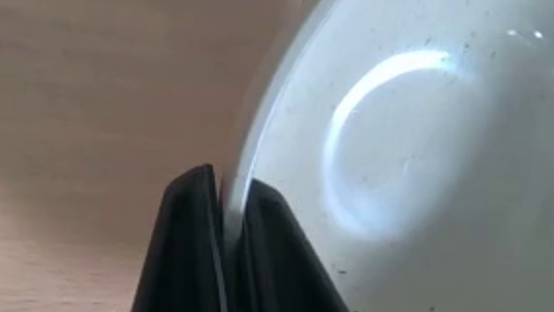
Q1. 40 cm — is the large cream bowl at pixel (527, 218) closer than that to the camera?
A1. Yes

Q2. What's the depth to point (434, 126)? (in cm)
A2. 17.2 cm

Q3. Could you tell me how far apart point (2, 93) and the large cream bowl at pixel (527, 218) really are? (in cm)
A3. 17.2 cm

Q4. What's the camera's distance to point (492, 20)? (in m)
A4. 0.161 m

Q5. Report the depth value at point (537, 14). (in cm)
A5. 16.3 cm

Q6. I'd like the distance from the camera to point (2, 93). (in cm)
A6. 21.3 cm

